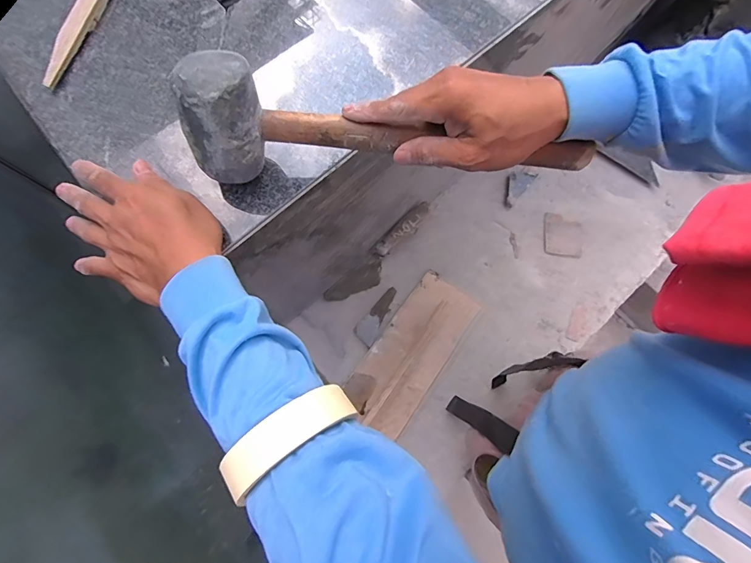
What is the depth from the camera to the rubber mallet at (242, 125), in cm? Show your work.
Opposite edges: (172, 69), (577, 170)
True size across the view ≈ 34.2 cm
Apparent size = √((577 − 172)² + (170 − 69)²) = 417 px
Focal length ≈ 400 px
Distance = focal length × true size / apparent size = 400 × 34.2 / 417 = 32.8 cm
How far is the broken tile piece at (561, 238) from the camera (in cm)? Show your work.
Opposite edges: (559, 214), (559, 257)
True size across the view ≈ 8.8 cm
Apparent size = 257 − 214 = 43 px
Distance = focal length × true size / apparent size = 400 × 8.8 / 43 = 81.9 cm
